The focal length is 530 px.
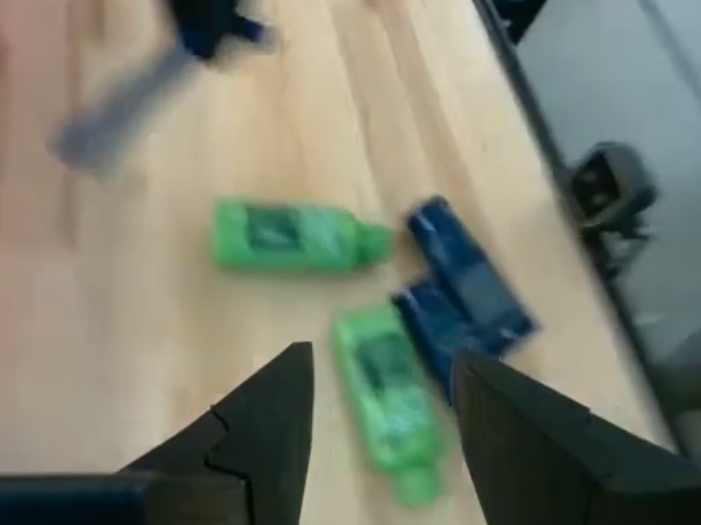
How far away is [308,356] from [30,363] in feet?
0.76

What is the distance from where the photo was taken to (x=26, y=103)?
33.7 centimetres

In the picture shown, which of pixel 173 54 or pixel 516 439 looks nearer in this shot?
pixel 516 439

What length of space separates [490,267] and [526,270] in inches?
3.58

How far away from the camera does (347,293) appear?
13.33 inches

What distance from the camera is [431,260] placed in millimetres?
307

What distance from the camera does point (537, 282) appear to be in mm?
383

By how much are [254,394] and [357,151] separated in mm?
338

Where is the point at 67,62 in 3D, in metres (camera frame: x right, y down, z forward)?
(-0.197, -0.139, 0.362)

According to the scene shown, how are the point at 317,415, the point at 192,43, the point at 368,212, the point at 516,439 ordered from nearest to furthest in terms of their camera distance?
the point at 516,439 < the point at 192,43 < the point at 317,415 < the point at 368,212

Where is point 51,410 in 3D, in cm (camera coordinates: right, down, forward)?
(-15.0, 7.4, 25.6)

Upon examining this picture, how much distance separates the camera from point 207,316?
0.996 feet

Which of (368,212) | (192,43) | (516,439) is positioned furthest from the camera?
(368,212)

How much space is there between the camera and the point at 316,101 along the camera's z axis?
1.363 feet

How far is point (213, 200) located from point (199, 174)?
0.02 meters

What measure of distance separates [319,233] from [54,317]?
0.494 ft

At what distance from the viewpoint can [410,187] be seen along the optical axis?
39.8 centimetres

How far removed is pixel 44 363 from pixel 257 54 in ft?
0.93

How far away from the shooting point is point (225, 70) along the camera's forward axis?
15.97 inches

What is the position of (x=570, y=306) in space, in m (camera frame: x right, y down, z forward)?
(0.156, 0.031, 0.377)

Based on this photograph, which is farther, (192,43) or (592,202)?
(592,202)

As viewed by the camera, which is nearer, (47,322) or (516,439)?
(516,439)

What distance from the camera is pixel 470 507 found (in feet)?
0.97
